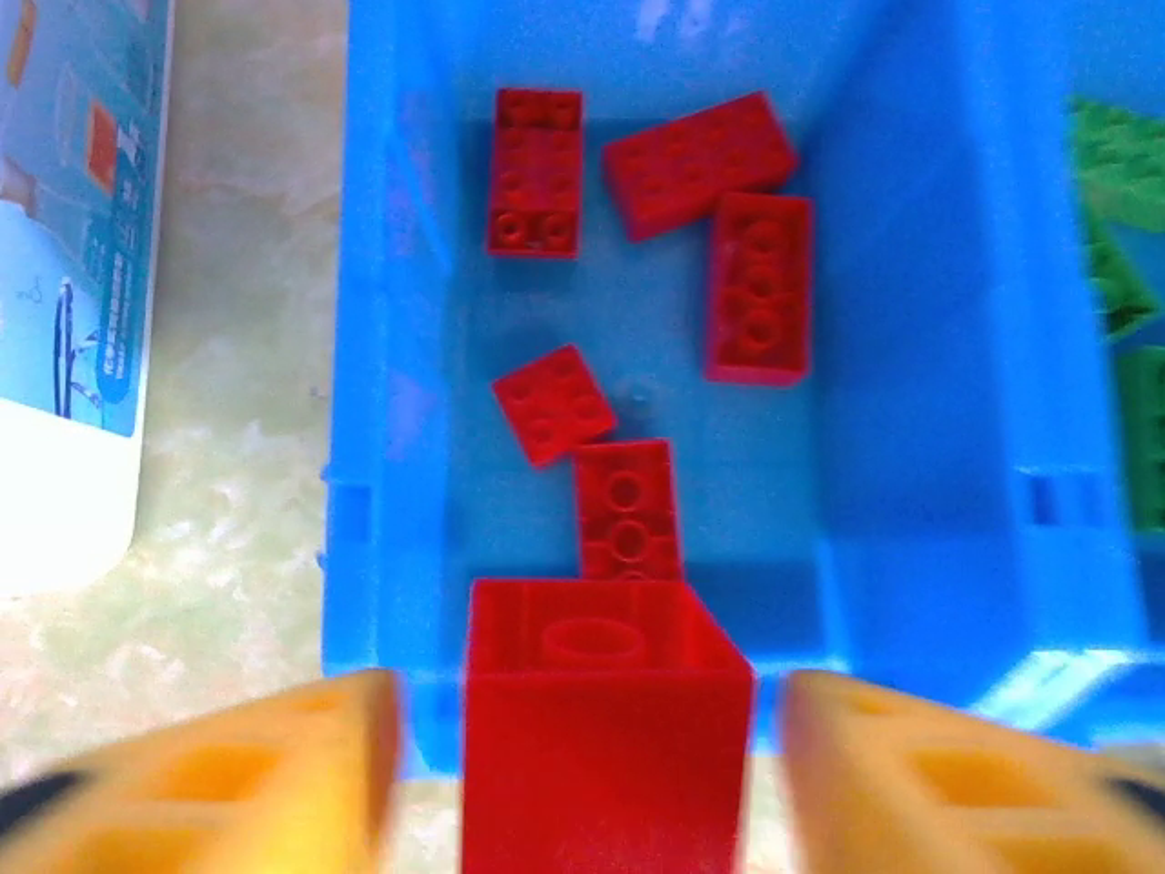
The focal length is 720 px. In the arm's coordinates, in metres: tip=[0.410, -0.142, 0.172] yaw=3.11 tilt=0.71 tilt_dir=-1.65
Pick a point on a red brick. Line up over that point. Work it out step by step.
Red brick: pixel (607, 729)
Where the gripper would land: (590, 660)
Gap right in the image ≈ 0.001 m
Gap up in the image ≈ -0.005 m
Image right, in the arm's axes = (cos(yaw), sin(yaw)) = (cos(3.11), sin(3.11)) = (-1.000, 0.032)
Image up, in the arm's axes = (-sin(yaw), cos(yaw)) = (-0.032, -1.000)
Move = gap right · image right + gap up · image up = 0.001 · (-1.000, 0.032) + (-0.005) · (-0.032, -1.000) = (-0.001, 0.005) m
Target = tip + move = (0.410, -0.142) + (-0.001, 0.005) = (0.409, -0.137) m
Distance to move = √((-0.001)² + 0.005²) = 0.005 m
Lined up already (within 0.02 m)? 0.005 < 0.02, so yes
